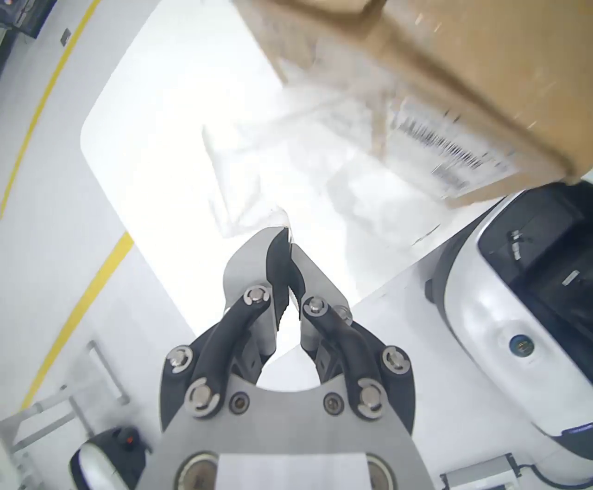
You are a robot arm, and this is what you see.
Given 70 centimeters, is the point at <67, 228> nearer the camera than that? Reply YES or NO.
NO.
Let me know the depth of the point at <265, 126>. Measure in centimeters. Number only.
30.2
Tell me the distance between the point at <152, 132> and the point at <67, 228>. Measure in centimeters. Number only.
168.1
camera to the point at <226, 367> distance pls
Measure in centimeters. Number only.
6.8
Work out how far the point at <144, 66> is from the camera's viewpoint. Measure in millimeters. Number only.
363
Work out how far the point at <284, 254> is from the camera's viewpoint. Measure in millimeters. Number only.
117
